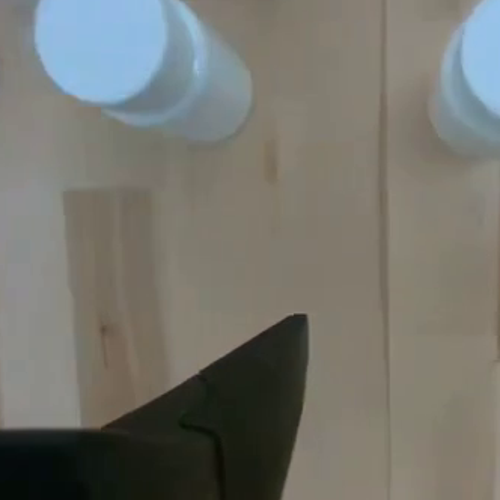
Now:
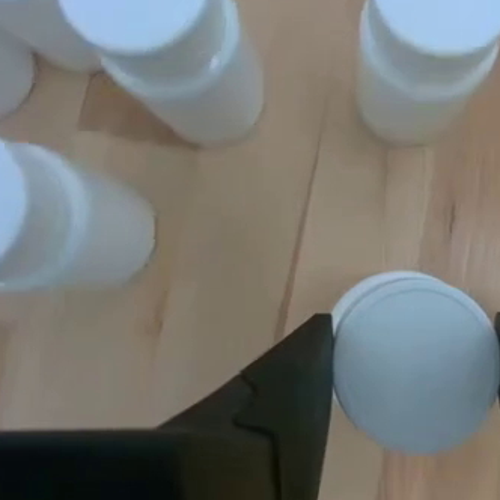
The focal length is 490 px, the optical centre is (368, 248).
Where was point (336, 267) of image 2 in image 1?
[426, 79]
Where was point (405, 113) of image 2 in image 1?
out of view
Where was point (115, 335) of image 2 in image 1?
[238, 183]
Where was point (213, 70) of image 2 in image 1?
out of view
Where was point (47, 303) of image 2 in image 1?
[173, 167]
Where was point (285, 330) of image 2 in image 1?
[390, 149]
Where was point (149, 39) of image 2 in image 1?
out of view
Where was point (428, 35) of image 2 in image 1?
out of view
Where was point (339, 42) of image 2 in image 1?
out of view
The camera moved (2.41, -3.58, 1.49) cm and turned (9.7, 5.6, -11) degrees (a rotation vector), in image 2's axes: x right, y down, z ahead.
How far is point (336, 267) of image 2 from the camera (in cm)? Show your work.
In image 1: (426, 79)
Lens distortion: small
With the camera's turn undone = (426, 79) rotated by (-9.7, -5.6, 11) degrees = (399, 177)
Shift in y = 177 - 267 = -90 px
Pixels from centre = 177 - 248 = -71 px
Depth = (focal length * move down - pixels from centre * move ahead) / shift = (490 * (-3.58) - (-71) * 1.49) / (-90) = (-1754.2 - (-105.79)) / (-90) = -1648.41 / (-90) = 18.3 cm
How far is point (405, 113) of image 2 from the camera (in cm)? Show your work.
In image 1: out of view, so can't triangulate
Depth by eye: about 15.4 cm
